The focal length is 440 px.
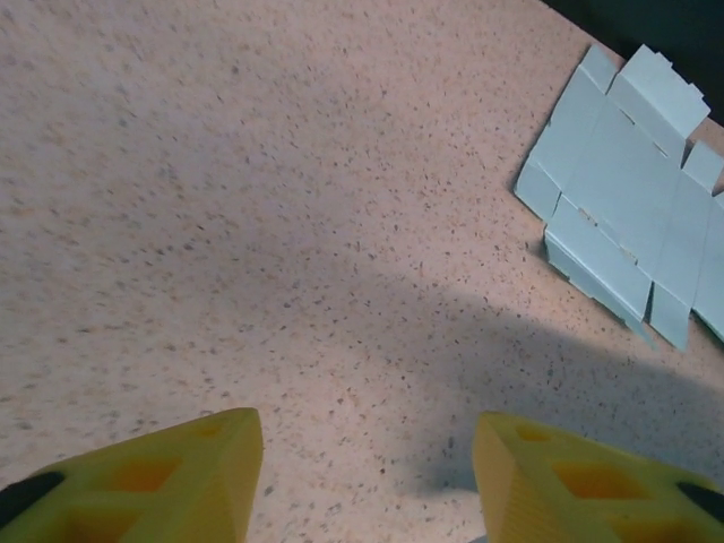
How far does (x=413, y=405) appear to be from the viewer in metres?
0.225

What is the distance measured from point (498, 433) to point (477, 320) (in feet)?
0.610

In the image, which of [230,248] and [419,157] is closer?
[230,248]

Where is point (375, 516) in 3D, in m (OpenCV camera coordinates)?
(0.006, 0.112, 0.199)

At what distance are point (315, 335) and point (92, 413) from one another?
0.318ft

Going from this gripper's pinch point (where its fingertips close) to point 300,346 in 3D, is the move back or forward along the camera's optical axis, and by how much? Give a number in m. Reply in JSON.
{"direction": "forward", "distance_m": 0.118}

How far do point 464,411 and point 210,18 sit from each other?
10.34 inches

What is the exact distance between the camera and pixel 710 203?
0.413 meters

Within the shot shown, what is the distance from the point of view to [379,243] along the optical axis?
0.248 meters

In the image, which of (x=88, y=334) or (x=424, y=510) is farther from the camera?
(x=424, y=510)

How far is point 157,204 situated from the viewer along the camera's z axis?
20.5 cm

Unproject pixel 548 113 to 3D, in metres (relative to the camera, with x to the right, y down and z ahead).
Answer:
(0.151, -0.128, 0.355)

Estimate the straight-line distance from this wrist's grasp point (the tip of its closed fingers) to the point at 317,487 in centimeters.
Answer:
11.9

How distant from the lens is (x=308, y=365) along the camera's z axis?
0.687 feet

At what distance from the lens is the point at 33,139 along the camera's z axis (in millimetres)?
192

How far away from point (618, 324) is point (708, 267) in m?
0.141

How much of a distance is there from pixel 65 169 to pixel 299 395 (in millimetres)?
146

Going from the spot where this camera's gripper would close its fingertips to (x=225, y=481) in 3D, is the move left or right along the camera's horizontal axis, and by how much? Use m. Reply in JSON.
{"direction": "left", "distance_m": 0.024}

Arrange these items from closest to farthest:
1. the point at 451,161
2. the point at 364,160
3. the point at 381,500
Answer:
1. the point at 381,500
2. the point at 364,160
3. the point at 451,161

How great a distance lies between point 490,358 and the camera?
10.00 inches

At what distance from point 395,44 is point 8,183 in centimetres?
24.5

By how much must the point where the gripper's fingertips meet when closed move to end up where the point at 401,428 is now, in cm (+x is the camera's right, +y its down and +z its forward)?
(1.8, 4.4, 12.5)

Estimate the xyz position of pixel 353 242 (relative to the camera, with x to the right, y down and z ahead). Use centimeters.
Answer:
(-0.5, -1.5, 24.1)

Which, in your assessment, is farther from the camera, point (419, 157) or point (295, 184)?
point (419, 157)

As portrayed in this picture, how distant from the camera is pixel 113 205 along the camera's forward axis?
0.197 m

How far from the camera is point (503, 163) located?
0.313 m

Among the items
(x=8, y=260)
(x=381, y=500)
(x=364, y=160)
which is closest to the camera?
(x=8, y=260)
